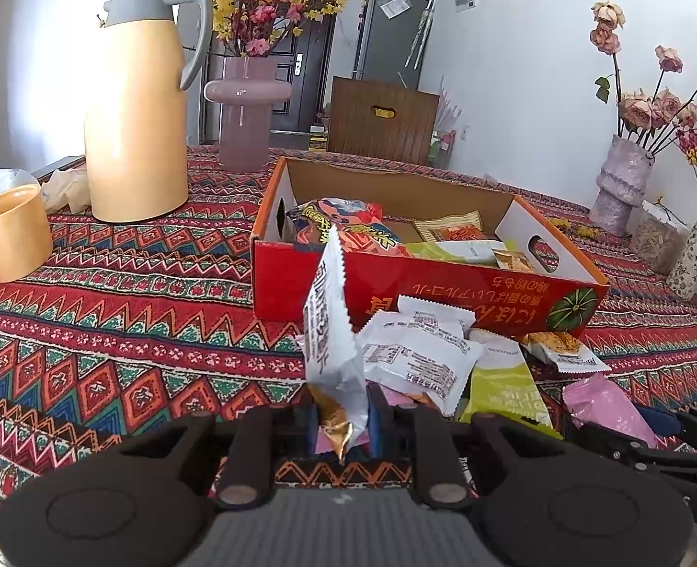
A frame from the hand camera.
Looking at this photo, would you say the tall yellow thermos at (134,116) is nearer to the camera than the pink vase at (246,112)? Yes or no? yes
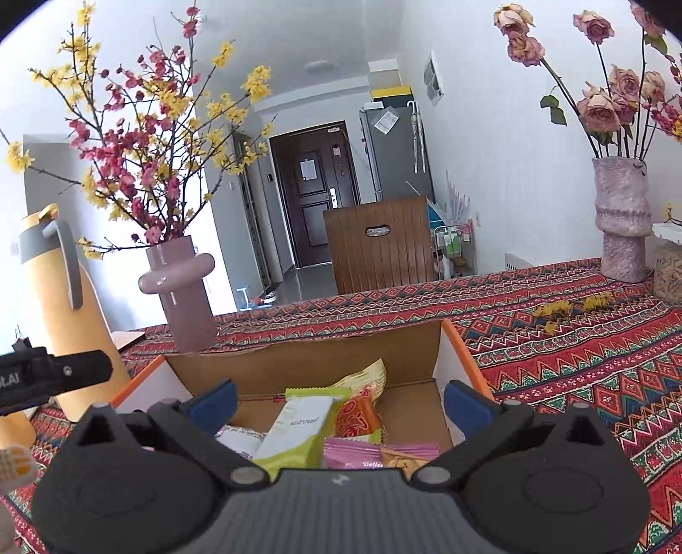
Looking at this photo, would you say pixel (384,107) is nearer to the camera than the green-and-white packet at (298,430)? Yes or no? no
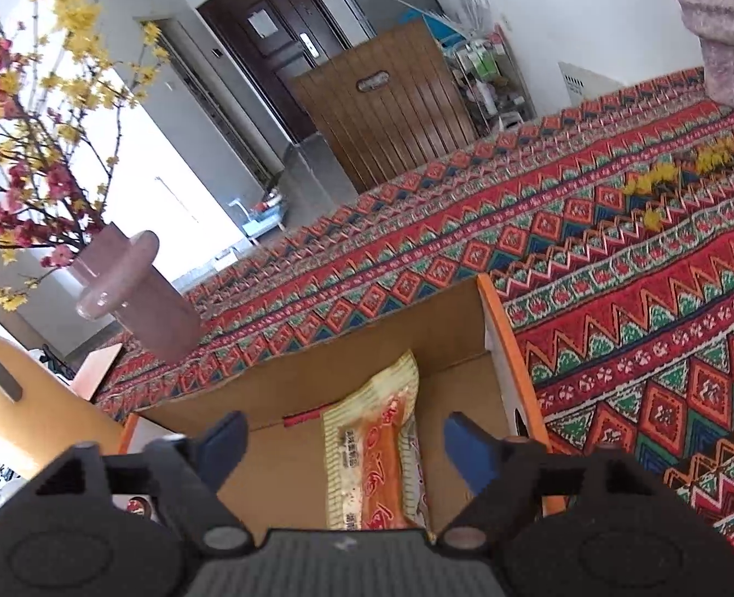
Looking at this photo, would you say the box at (497,322) is nearer to the camera than pixel (163,168)? Yes or no? yes
